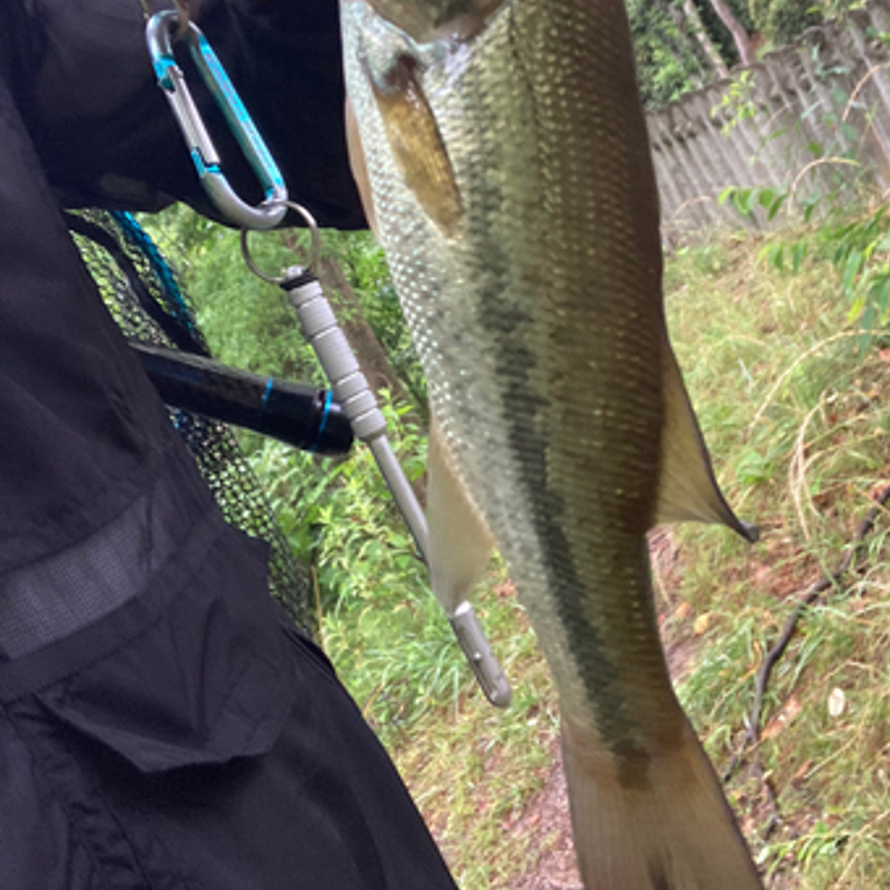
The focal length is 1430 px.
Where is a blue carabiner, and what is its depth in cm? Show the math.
Position in the image: (200, 132)
Endpoints: (158, 14), (268, 229)
Apparent span = √((268 − 158)² + (229 − 14)²) = 242 px
Physical span ≈ 6.5 cm
Distance from the camera = focal length × physical span ÷ apparent span = 1430 × 6.5 ÷ 242 = 38.4 cm
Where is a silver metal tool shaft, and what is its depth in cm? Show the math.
Position in the image: (388, 464)
Endpoints: (299, 270), (503, 705)
Apparent span = √((503 − 299)² + (705 − 270)²) = 480 px
Physical span ≈ 14.9 cm
Distance from the camera = focal length × physical span ÷ apparent span = 1430 × 14.9 ÷ 480 = 44.4 cm
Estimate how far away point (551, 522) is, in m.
0.34
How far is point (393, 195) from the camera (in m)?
0.34
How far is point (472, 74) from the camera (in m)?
0.33
